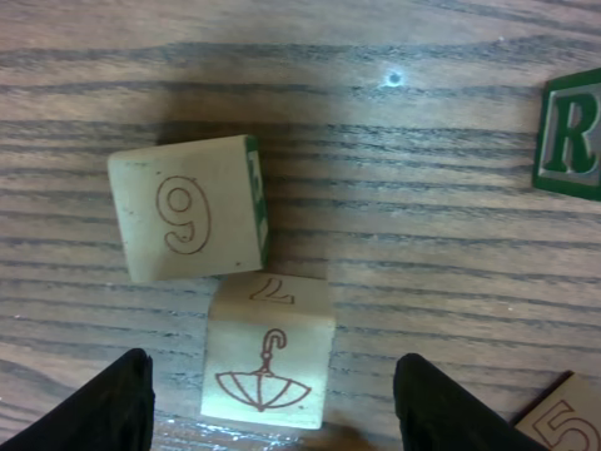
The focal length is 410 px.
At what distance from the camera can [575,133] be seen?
0.100 metres

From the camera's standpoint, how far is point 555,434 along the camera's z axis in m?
0.119

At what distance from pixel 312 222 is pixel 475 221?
48mm

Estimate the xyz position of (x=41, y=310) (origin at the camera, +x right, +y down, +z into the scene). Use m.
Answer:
(-0.084, 0.028, 0.128)

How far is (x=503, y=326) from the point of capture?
12.9 cm

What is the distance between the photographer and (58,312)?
5.05 inches

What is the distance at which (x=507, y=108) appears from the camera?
115mm

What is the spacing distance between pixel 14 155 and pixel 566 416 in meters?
0.181

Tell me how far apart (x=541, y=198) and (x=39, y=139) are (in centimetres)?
14.9

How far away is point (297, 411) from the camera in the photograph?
0.099 metres

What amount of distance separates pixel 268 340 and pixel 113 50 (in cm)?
9.0

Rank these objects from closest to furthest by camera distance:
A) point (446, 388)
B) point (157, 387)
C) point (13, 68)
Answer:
point (446, 388), point (13, 68), point (157, 387)

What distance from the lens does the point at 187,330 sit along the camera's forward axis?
0.129 meters

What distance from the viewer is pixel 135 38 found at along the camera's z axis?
0.365 feet

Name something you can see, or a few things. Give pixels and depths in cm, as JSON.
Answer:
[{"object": "umbrella cube", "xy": [266, 365], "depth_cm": 9.6}]

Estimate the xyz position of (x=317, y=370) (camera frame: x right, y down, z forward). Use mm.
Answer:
(4, 34, 96)

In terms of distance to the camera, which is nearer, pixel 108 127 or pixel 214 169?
pixel 214 169

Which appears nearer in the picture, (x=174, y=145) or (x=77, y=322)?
(x=174, y=145)
